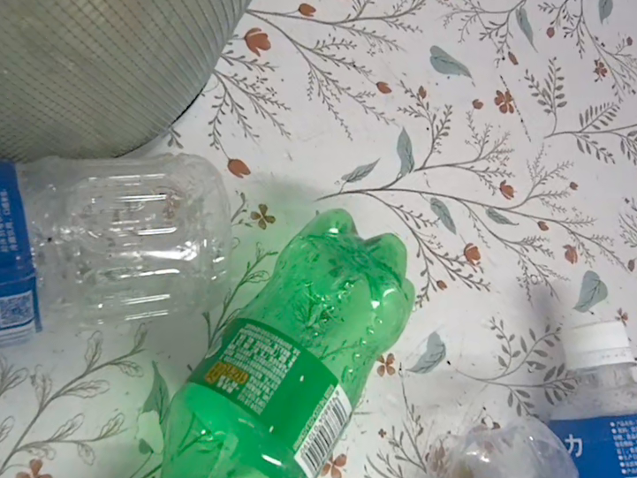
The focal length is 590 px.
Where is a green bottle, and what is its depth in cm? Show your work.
Pixel: (257, 416)
Edge pixels: (194, 371), (329, 462)
Size in the image = sqrt((329 - 194)**2 + (462 - 371)**2) = 163 px
Actual size ~ 5.8 cm
Depth = focal length * actual size / size in the image = 590 * 5.8 / 163 = 21.0 cm
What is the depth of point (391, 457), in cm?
28.1
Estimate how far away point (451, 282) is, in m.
0.320
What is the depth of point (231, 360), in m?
0.216
